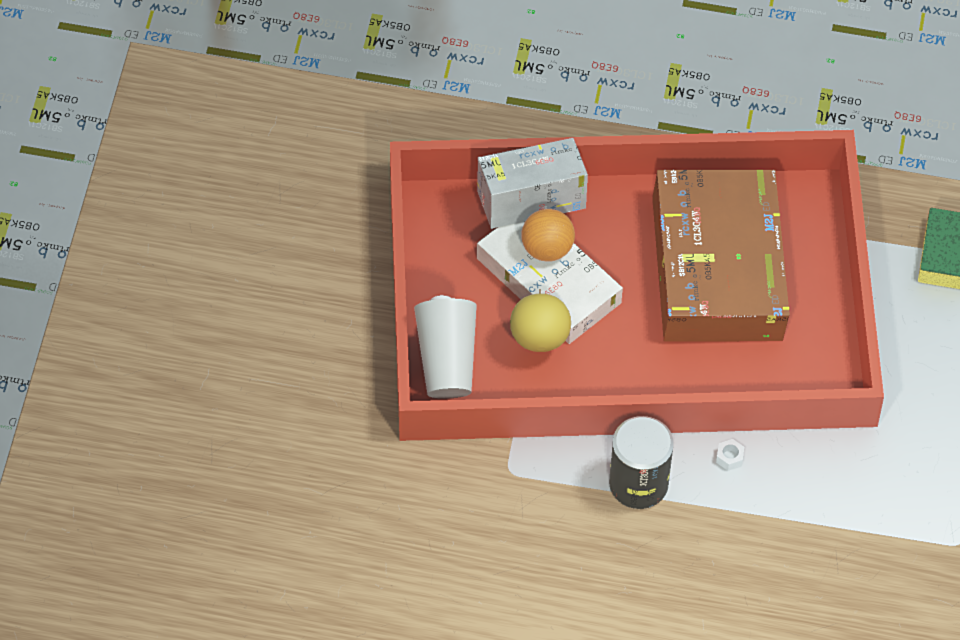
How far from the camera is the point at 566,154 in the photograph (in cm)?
479.1

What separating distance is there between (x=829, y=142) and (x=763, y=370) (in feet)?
1.068

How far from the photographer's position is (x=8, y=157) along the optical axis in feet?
19.407

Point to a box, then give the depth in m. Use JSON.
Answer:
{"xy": [531, 182], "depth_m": 4.762}

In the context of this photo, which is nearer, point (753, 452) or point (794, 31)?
point (753, 452)

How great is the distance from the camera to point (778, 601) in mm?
4584

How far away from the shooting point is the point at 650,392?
4.731 m

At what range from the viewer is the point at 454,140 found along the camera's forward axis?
483.9cm

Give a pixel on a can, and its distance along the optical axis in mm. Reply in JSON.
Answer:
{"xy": [641, 462], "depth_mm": 4556}

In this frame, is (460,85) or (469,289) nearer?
(469,289)

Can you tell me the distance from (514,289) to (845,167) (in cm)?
45.9

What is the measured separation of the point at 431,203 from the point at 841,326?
55.4 centimetres

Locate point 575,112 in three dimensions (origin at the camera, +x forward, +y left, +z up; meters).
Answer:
(5.977, -0.152, 0.330)

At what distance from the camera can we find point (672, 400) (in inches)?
182.76

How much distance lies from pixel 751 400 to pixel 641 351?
18.6 cm

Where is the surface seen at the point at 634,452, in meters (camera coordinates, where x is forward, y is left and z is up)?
(4.563, -0.188, -0.161)

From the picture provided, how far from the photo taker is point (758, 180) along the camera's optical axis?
189.87 inches

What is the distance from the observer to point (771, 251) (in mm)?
4767
